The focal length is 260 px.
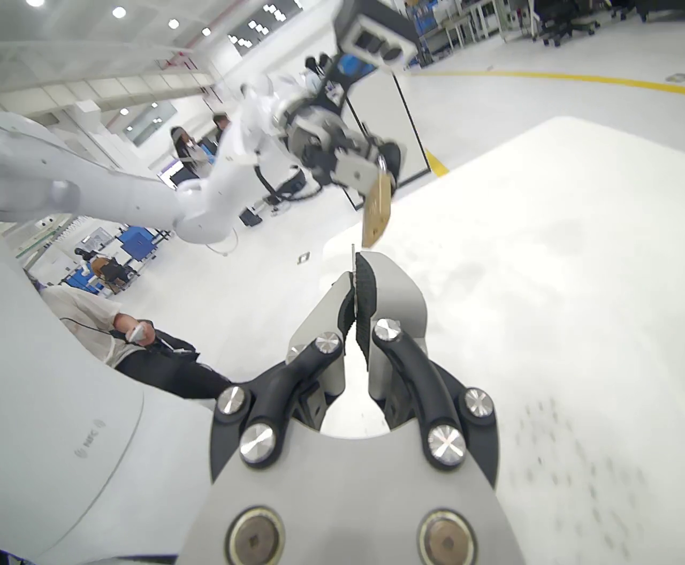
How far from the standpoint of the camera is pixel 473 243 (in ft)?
1.27

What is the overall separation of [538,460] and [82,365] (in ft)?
1.57

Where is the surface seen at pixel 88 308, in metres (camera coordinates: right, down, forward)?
(-0.913, 0.131, 0.871)

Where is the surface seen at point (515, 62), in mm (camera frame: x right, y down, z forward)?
(1997, -2398, 2720)

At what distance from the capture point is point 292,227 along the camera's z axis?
2950mm

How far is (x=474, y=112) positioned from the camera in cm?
233.1

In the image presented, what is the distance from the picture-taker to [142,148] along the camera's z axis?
486.5 centimetres

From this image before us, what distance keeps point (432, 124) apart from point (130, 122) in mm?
5632

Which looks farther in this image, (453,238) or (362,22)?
(453,238)

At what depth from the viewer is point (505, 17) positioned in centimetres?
306.2

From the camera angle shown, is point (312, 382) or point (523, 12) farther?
point (523, 12)

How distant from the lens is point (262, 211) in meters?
3.98

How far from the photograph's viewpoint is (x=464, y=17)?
12.065 feet

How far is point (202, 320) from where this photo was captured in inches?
96.17

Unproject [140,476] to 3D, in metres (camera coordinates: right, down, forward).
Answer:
(-0.237, 0.242, 0.277)

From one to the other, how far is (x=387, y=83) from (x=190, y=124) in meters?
5.18

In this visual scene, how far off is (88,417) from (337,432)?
0.28m

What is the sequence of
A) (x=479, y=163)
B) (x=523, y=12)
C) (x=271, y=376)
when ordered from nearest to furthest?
1. (x=271, y=376)
2. (x=479, y=163)
3. (x=523, y=12)

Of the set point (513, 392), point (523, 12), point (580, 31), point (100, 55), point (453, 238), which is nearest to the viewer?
point (513, 392)

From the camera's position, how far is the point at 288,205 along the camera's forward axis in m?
3.62

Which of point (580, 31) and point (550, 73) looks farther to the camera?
point (580, 31)

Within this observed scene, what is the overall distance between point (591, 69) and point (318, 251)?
103.86 inches

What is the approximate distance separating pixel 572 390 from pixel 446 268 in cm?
21.2
